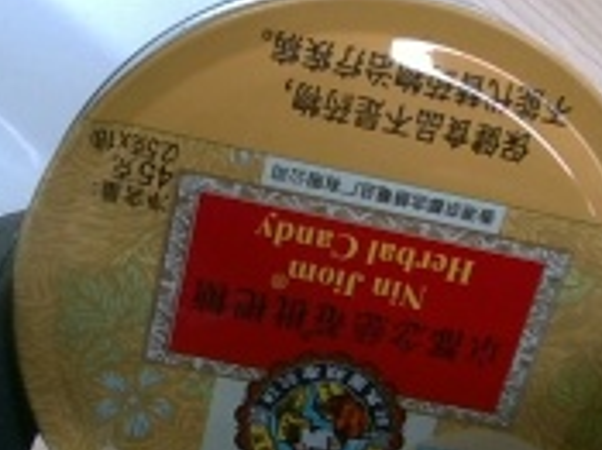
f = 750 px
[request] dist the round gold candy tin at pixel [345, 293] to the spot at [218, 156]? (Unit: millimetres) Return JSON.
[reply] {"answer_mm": 17}
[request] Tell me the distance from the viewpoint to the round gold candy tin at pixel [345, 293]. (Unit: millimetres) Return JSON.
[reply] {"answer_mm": 68}
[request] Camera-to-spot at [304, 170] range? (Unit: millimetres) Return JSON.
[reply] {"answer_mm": 64}
